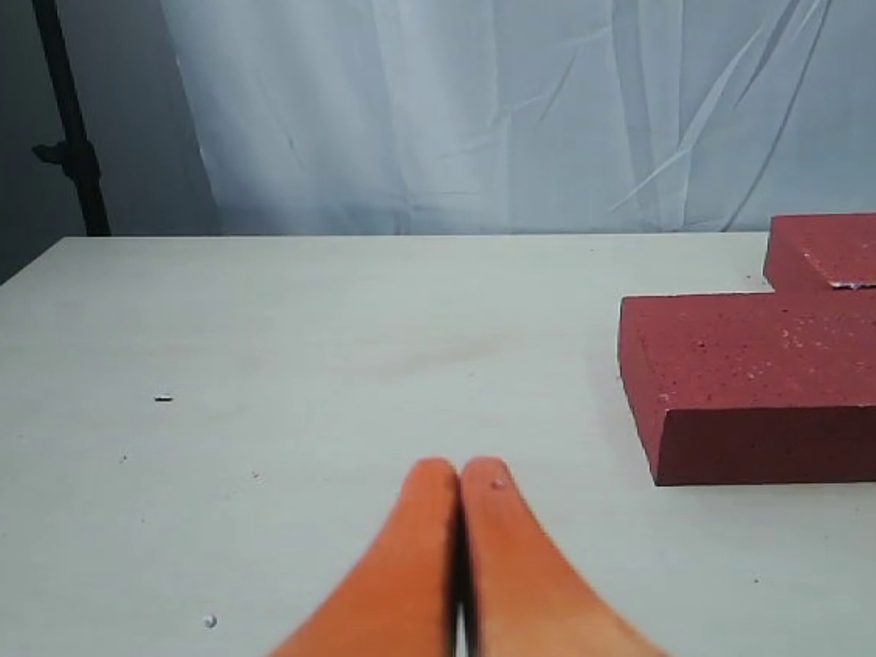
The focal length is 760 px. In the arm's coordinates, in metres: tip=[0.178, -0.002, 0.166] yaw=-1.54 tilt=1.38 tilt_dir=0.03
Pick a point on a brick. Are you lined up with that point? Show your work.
Brick: at (780, 388)
Where the gripper would land, going straight down: below the image
Error right in the image ≈ 0.165 m
Error up in the image ≈ 0.221 m
Image right, in the arm's axes = (cos(yaw), sin(yaw)) = (cos(-1.54), sin(-1.54)) = (0.031, -1.000)
Image up, in the arm's axes = (-sin(yaw), cos(yaw)) = (1.000, 0.031)
Move = error right · image right + error up · image up = 0.165 · (0.031, -1.000) + 0.221 · (1.000, 0.031) = (0.226, -0.158) m
Goal = tip + move = (0.178, -0.002) + (0.226, -0.158) = (0.404, -0.160) m
Distance to move = √(0.226² + (-0.158)²) = 0.276 m
Lined up (within 0.02 m)? 0.276 ≥ 0.02, so no
